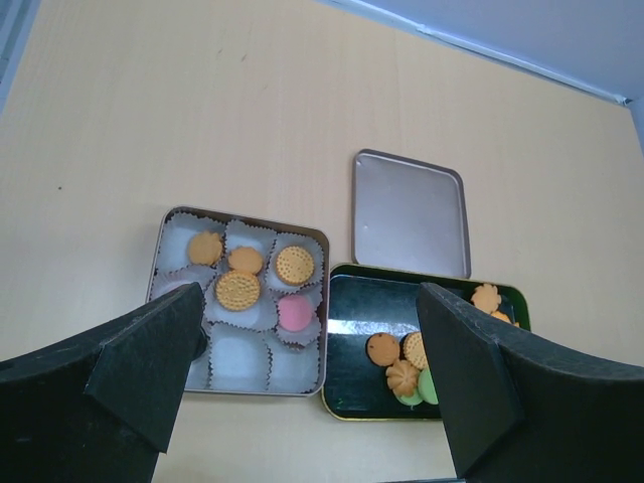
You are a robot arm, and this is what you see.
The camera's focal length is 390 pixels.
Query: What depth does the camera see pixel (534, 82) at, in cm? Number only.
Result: 77.2
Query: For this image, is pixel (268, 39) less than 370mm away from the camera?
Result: No.
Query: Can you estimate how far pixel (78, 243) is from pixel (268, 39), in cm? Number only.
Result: 38.6
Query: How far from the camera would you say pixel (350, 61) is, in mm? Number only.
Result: 618
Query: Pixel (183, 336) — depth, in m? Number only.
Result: 0.131
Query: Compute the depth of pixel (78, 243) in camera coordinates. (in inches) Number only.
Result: 16.1
